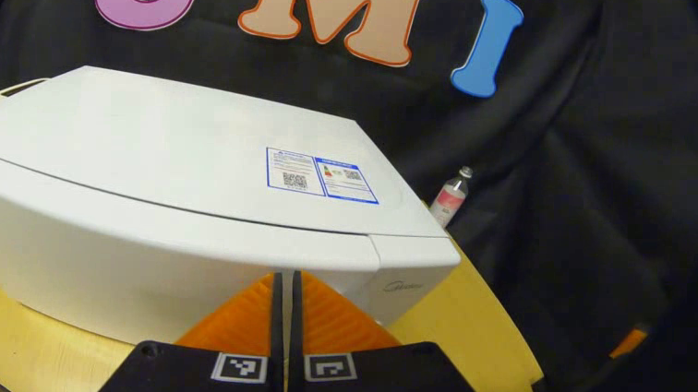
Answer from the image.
What's the length of the vector from the closed white microwave seen at x=159, y=198 to pixel x=230, y=348? Give it in metres. Answer: around 0.100 metres
how far away is the closed white microwave seen at x=159, y=198 from the camera in this shot
Give it in metres. Answer: around 0.136 metres
Would you say pixel x=313, y=136 is behind pixel x=263, y=266, depth-wise, from the camera's view? Answer yes or no. Answer: yes
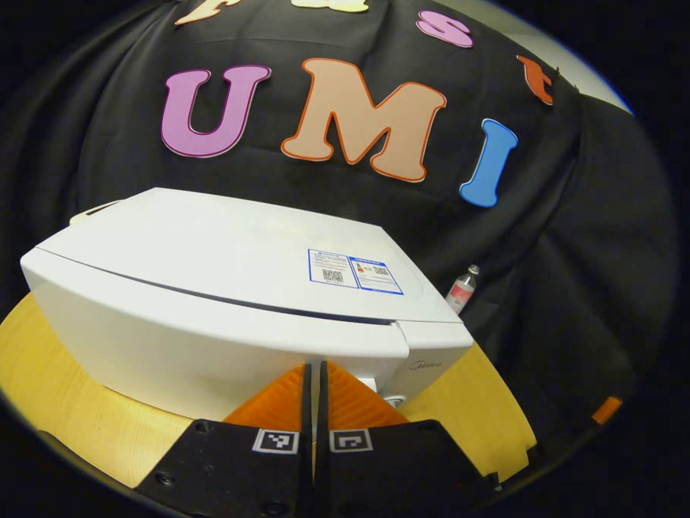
What's the length of the vector from the white microwave seen at x=224, y=286 to pixel x=420, y=342? Give it in metres. Answer: around 0.148 metres
how far away is the white microwave seen at x=224, y=286 from the camera in this shot
Give it in metres. Answer: around 0.153 metres
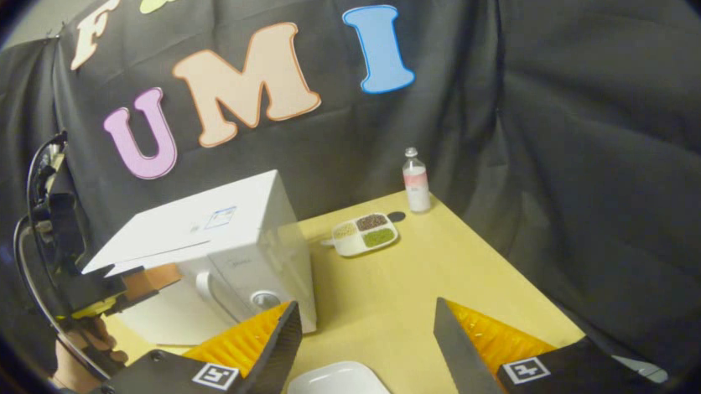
What's the length of the vector from the yellow table seen at x=405, y=288 to pixel x=358, y=217? Give it in metres. Answer: around 0.364 metres
how far away is the yellow table seen at x=405, y=288 from the camera in this shot
Give it in metres. Answer: around 0.517 metres
